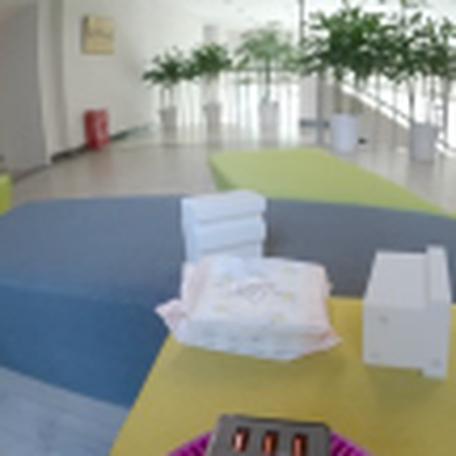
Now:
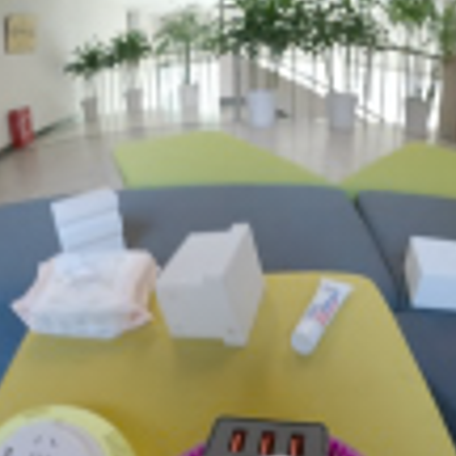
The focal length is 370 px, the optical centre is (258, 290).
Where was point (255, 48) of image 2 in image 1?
[340, 72]
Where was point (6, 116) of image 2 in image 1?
[82, 115]
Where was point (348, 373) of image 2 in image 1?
out of view
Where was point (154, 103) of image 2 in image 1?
[233, 119]
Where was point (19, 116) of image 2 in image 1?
[95, 117]
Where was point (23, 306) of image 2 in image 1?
[174, 310]
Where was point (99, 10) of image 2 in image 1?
[177, 21]
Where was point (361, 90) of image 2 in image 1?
[441, 122]
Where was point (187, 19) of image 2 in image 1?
[268, 36]
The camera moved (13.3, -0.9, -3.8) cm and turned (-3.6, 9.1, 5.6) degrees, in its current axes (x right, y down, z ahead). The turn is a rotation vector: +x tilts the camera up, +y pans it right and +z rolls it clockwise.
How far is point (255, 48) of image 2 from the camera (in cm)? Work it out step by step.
Same point in image 1: (340, 72)
Lens distortion: too large to triangulate
Depth by eye ≈ 331.1 cm
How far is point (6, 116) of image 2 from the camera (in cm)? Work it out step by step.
Same point in image 1: (82, 115)
Lens distortion: too large to triangulate
Depth by eye ≈ 373.5 cm
